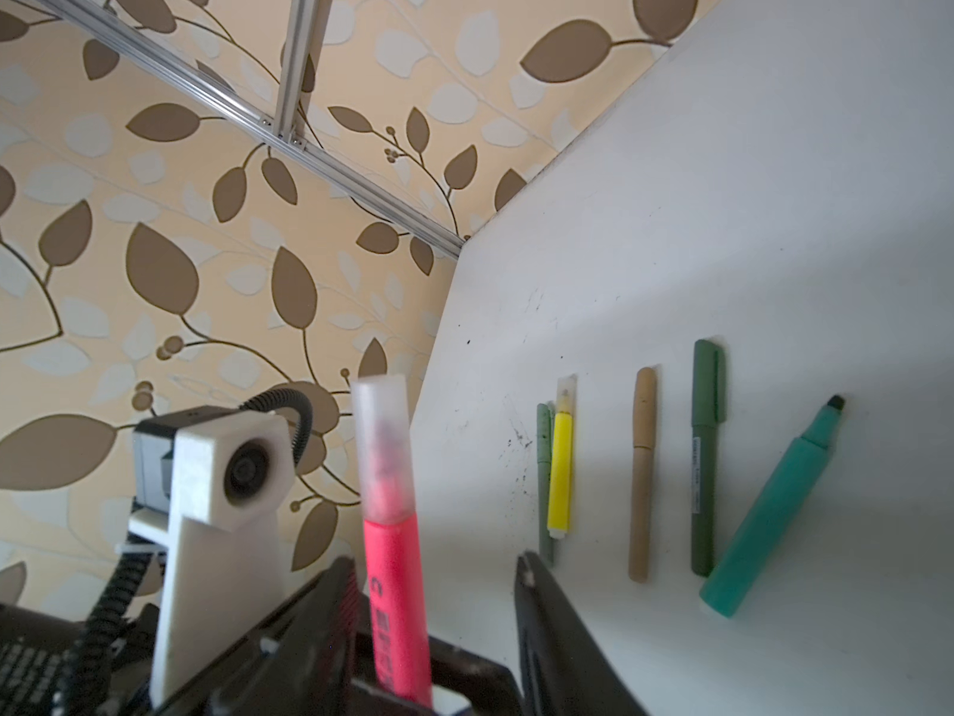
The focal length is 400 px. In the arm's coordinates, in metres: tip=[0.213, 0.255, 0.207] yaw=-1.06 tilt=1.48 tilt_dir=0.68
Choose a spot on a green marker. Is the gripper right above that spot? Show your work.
Green marker: pixel (773, 508)
Where the gripper would land: (889, 710)
Offset right in the image ≈ 0.008 m, ignoring height (the point only appears left of the landing spot because of the viewpoint)
Offset up in the image ≈ 0.074 m
Image right, in the arm's axes = (cos(yaw), sin(yaw)) = (cos(-1.06), sin(-1.06)) = (0.489, -0.872)
Image up, in the arm's axes = (-sin(yaw), cos(yaw)) = (0.872, 0.489)
Move = offset right · image right + offset up · image up = 0.008 · (0.489, -0.872) + 0.074 · (0.872, 0.489) = (0.068, 0.029) m
Goal = tip + move = (0.213, 0.255) + (0.068, 0.029) = (0.281, 0.284) m
Distance to move = √(0.068² + 0.029²) = 0.074 m
Lined up (within 0.02 m)? 0.074 ≥ 0.02, so no
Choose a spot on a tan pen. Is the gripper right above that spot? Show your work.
Tan pen: pixel (640, 490)
Where the gripper would land: (889, 710)
Offset right in the image ≈ -0.055 m
Offset up in the image ≈ 0.123 m
Image right, in the arm's axes = (cos(yaw), sin(yaw)) = (cos(-1.06), sin(-1.06)) = (0.489, -0.872)
Image up, in the arm's axes = (-sin(yaw), cos(yaw)) = (0.872, 0.489)
Move = offset right · image right + offset up · image up = -0.055 · (0.489, -0.872) + 0.123 · (0.872, 0.489) = (0.080, 0.108) m
Goal = tip + move = (0.213, 0.255) + (0.080, 0.108) = (0.293, 0.363) m
Distance to move = √(0.080² + 0.108²) = 0.134 m
Lined up (within 0.02 m)? 0.134 ≥ 0.02, so no
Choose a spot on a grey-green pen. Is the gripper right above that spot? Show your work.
Grey-green pen: pixel (543, 472)
Where the gripper would land: (889, 710)
Offset right in the image ≈ -0.129 m
Offset up in the image ≈ 0.181 m
Image right, in the arm's axes = (cos(yaw), sin(yaw)) = (cos(-1.06), sin(-1.06)) = (0.489, -0.872)
Image up, in the arm's axes = (-sin(yaw), cos(yaw)) = (0.872, 0.489)
Move = offset right · image right + offset up · image up = -0.129 · (0.489, -0.872) + 0.181 · (0.872, 0.489) = (0.095, 0.201) m
Goal = tip + move = (0.213, 0.255) + (0.095, 0.201) = (0.308, 0.456) m
Distance to move = √(0.095² + 0.201²) = 0.222 m
Lined up (within 0.02 m)? 0.222 ≥ 0.02, so no
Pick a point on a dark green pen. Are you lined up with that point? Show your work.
Dark green pen: pixel (706, 464)
Where the gripper would land: (889, 710)
Offset right in the image ≈ -0.009 m
Offset up in the image ≈ 0.112 m
Image right, in the arm's axes = (cos(yaw), sin(yaw)) = (cos(-1.06), sin(-1.06)) = (0.489, -0.872)
Image up, in the arm's axes = (-sin(yaw), cos(yaw)) = (0.872, 0.489)
Move = offset right · image right + offset up · image up = -0.009 · (0.489, -0.872) + 0.112 · (0.872, 0.489) = (0.093, 0.063) m
Goal = tip + move = (0.213, 0.255) + (0.093, 0.063) = (0.306, 0.318) m
Distance to move = √(0.093² + 0.063²) = 0.112 m
Lined up (within 0.02 m)? 0.112 ≥ 0.02, so no
